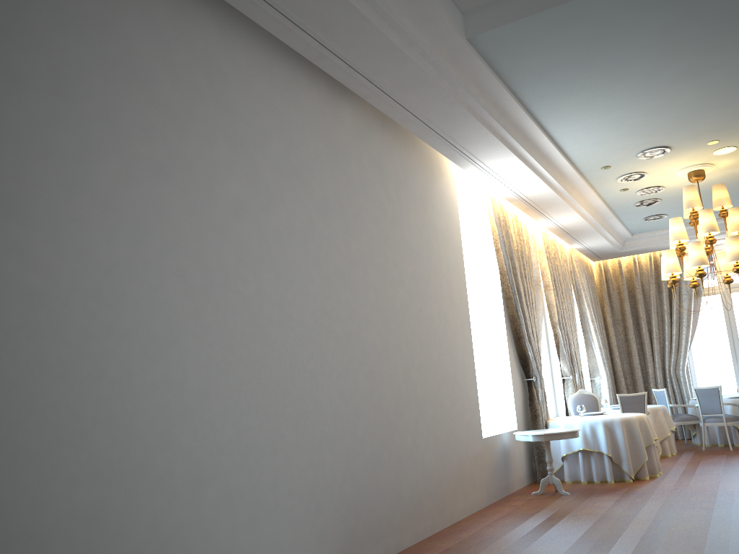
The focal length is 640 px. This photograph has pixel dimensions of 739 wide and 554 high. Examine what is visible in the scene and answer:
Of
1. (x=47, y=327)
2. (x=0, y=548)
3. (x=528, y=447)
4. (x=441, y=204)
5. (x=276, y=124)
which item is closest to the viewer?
(x=0, y=548)

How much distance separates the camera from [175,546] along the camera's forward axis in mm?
3526

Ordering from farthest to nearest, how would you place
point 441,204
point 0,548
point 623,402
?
point 623,402
point 441,204
point 0,548

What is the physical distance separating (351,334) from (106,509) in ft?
8.72

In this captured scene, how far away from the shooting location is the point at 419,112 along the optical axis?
6.31 metres

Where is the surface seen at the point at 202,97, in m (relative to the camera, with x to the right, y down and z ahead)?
(-1.13, -1.21, 4.32)

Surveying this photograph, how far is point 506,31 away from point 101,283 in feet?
12.9

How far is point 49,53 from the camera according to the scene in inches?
131

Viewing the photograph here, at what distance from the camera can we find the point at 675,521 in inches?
235

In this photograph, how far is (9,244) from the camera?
2.99 m

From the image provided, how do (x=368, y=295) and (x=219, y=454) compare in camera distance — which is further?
(x=368, y=295)

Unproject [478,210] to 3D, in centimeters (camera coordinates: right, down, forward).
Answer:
(164, -100, 958)

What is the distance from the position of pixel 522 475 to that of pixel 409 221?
4.14 meters

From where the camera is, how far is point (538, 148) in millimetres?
8031

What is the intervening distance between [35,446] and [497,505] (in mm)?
5800

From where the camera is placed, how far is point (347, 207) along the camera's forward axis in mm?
5778

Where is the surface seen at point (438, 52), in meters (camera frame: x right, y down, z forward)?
(0.59, -1.93, 5.51)

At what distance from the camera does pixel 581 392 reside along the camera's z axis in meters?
10.5

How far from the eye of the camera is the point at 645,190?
10.4 m

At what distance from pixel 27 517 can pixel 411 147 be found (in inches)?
215

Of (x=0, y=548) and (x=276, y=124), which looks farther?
(x=276, y=124)

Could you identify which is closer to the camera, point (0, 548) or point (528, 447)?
point (0, 548)

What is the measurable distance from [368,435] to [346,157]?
2501 mm
